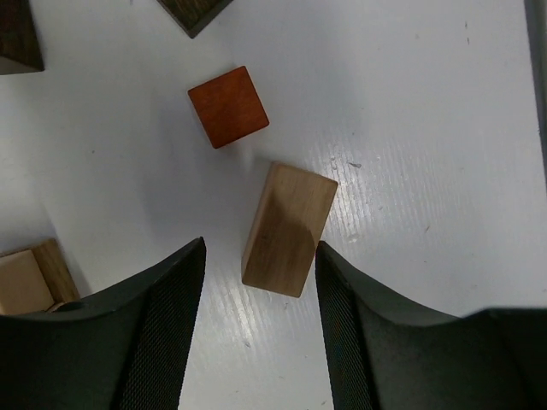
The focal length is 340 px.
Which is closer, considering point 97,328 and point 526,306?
point 97,328

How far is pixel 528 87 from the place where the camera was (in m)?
0.18

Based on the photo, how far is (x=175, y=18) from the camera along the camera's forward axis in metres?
0.15

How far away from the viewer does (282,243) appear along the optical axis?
15.6 centimetres

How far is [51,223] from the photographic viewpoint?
0.17 meters

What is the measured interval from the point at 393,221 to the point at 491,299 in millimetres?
85

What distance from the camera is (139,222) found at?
17.6 cm

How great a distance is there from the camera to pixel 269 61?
0.17m

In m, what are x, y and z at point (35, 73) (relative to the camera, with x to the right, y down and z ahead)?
(-0.113, -0.064, 0.158)

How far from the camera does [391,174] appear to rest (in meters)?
0.18

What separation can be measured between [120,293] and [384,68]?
0.16m

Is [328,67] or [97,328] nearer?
[97,328]

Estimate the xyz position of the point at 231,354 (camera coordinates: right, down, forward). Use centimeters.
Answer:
(-2.4, 8.6, 19.6)

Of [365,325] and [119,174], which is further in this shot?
[119,174]

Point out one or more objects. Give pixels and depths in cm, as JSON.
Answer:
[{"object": "light tan oblong block", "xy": [289, 229], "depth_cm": 15.5}]

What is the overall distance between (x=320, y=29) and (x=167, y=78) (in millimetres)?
80

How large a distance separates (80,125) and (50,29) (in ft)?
0.15

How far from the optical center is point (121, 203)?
0.570 ft
